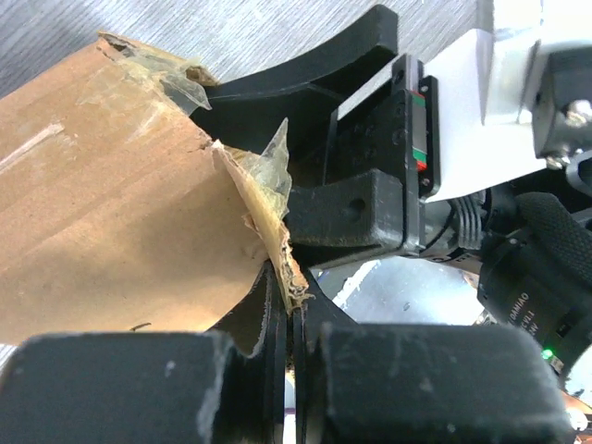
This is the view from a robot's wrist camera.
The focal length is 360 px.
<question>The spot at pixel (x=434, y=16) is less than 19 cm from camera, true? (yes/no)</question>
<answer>no</answer>
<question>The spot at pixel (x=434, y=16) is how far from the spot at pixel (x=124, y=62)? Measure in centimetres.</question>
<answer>34.4 cm</answer>
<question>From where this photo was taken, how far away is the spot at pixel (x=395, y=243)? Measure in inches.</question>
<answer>4.3 in</answer>
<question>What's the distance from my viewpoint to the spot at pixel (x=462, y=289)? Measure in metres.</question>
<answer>0.674 m</answer>
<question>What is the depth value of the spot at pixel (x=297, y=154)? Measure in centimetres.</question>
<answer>19.3 cm</answer>
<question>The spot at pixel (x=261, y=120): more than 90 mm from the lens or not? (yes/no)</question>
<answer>yes</answer>
